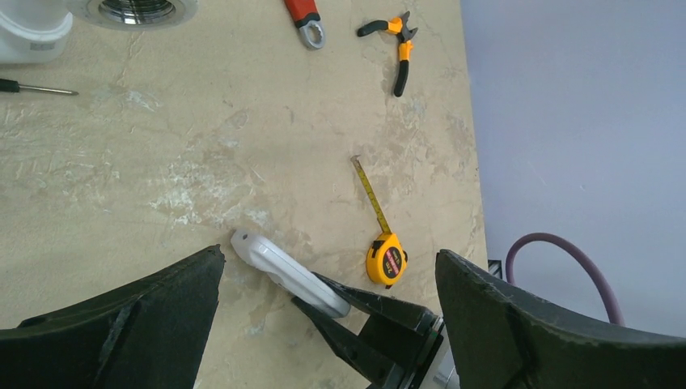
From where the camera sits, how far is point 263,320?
0.32m

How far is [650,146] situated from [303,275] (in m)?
0.63

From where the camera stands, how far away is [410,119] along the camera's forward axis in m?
0.52

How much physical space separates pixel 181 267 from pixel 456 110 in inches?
24.50

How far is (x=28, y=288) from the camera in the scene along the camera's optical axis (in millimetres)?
202

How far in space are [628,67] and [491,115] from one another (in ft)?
0.77

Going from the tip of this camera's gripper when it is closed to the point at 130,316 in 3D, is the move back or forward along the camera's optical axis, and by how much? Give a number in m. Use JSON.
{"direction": "back", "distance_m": 0.067}

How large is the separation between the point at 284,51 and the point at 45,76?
0.20m

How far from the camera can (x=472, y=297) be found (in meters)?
0.11

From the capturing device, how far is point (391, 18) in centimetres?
49.6

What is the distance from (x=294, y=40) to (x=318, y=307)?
0.27 metres

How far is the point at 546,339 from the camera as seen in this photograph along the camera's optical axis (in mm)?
68

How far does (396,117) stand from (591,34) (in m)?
0.41

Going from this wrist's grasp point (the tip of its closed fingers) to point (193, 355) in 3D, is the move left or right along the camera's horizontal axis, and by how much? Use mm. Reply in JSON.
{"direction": "left", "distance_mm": 44}

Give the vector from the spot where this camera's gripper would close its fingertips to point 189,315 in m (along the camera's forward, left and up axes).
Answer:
(-0.036, 0.044, -0.014)

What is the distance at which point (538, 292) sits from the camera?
0.74m

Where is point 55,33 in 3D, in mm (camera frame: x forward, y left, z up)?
(178, 152, 85)

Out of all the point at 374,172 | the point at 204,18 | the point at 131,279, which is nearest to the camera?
the point at 131,279

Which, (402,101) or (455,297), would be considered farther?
(402,101)

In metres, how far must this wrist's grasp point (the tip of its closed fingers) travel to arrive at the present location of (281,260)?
0.15

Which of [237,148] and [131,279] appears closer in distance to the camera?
[131,279]

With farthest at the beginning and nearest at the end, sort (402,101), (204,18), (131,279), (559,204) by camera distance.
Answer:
(559,204), (402,101), (204,18), (131,279)

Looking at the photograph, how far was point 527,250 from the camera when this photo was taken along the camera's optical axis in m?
0.74

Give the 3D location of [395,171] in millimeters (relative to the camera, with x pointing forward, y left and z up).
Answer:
(490, -66, 37)

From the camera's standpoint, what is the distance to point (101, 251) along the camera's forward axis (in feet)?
0.75

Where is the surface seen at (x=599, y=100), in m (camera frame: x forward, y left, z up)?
(0.610, -0.447, 0.171)

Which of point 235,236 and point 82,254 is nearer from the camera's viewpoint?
point 82,254
